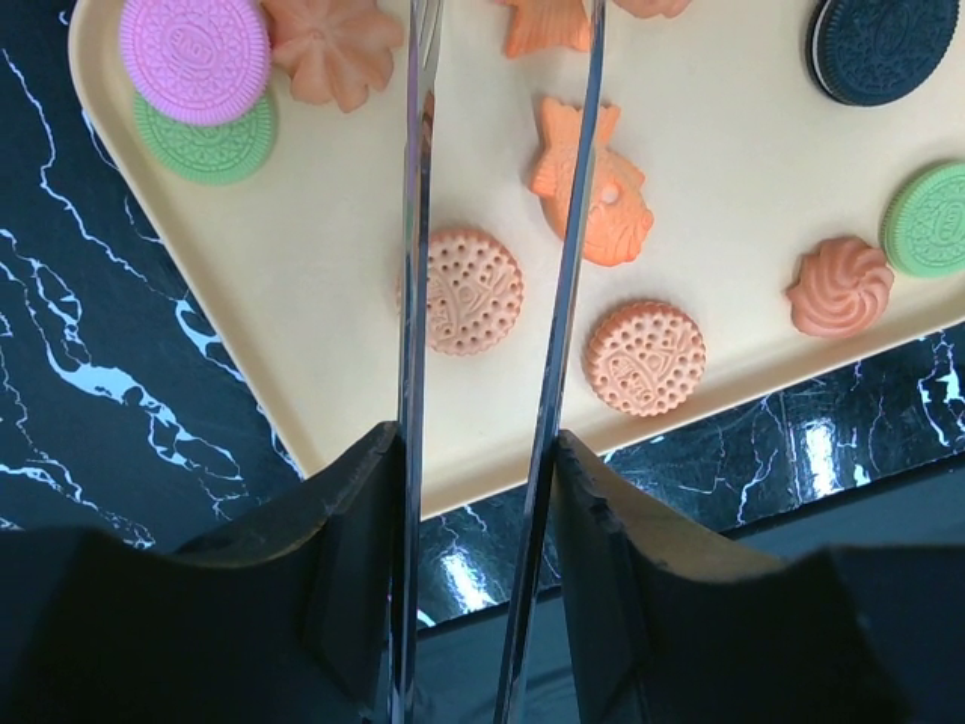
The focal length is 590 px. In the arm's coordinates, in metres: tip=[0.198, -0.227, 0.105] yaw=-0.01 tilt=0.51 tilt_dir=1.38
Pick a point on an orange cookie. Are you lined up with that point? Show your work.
Orange cookie: at (644, 361)
Going straight down, the gripper lands at: (458, 339)
Gap right in the picture ~ 0.074 m
Gap up in the picture ~ -0.009 m
Picture right, in the arm's axes = (cos(yaw), sin(yaw)) = (cos(-0.01), sin(-0.01)) = (1.000, -0.010)
Picture up, in the arm's axes = (-sin(yaw), cos(yaw)) = (0.010, 1.000)
Move = gap right * picture right + gap up * picture up = 0.074 * (1.000, -0.010) + (-0.009) * (0.010, 1.000) = (0.074, -0.010) m
New position = tip + move = (0.198, -0.227) + (0.074, -0.010) = (0.272, -0.237) m
Distance to move = sqrt(0.074**2 + (-0.010)**2) = 0.075 m
Lined up (within 0.02 m)? 0.075 >= 0.02, so no
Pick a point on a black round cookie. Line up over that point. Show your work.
Black round cookie: at (872, 52)
Going straight down, the gripper lands at: (458, 339)
Gap right in the picture ~ 0.140 m
Gap up in the picture ~ 0.102 m
Picture right, in the arm's axes = (cos(yaw), sin(yaw)) = (cos(-0.01), sin(-0.01)) = (1.000, -0.010)
Picture up, in the arm's axes = (-sin(yaw), cos(yaw)) = (0.010, 1.000)
Move = gap right * picture right + gap up * picture up = 0.140 * (1.000, -0.010) + 0.102 * (0.010, 1.000) = (0.141, 0.101) m
New position = tip + move = (0.198, -0.227) + (0.141, 0.101) = (0.339, -0.126) m
Distance to move = sqrt(0.141**2 + 0.101**2) = 0.173 m
Already lined up (within 0.02 m)? 0.173 >= 0.02, so no
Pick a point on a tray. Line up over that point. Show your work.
Tray: at (762, 169)
Going straight down, the gripper lands at: (458, 339)
Gap right in the picture ~ 0.115 m
Gap up in the picture ~ 0.064 m
Picture right, in the arm's axes = (cos(yaw), sin(yaw)) = (cos(-0.01), sin(-0.01)) = (1.000, -0.010)
Picture up, in the arm's axes = (-sin(yaw), cos(yaw)) = (0.010, 1.000)
Move = gap right * picture right + gap up * picture up = 0.115 * (1.000, -0.010) + 0.064 * (0.010, 1.000) = (0.116, 0.063) m
New position = tip + move = (0.198, -0.227) + (0.116, 0.063) = (0.314, -0.164) m
Distance to move = sqrt(0.116**2 + 0.063**2) = 0.132 m
Already lined up (within 0.02 m)? 0.132 >= 0.02, so no
